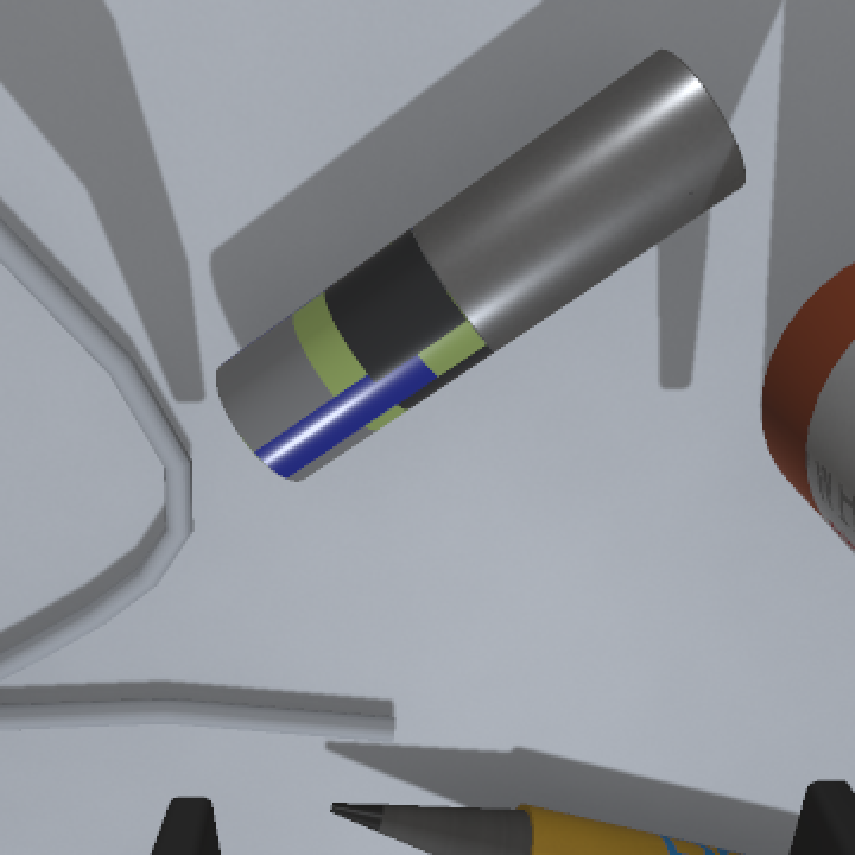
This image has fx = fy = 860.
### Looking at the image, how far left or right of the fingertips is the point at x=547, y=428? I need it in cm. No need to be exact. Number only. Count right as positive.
1

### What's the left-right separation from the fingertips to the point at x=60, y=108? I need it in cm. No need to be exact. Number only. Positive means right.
-5

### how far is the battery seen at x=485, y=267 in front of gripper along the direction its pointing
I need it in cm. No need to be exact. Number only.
3

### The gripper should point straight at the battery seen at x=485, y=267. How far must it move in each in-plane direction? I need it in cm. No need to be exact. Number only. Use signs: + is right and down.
[0, -6]

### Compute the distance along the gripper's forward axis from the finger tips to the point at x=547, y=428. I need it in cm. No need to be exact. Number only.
5

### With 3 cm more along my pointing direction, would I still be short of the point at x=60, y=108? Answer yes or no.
Yes.

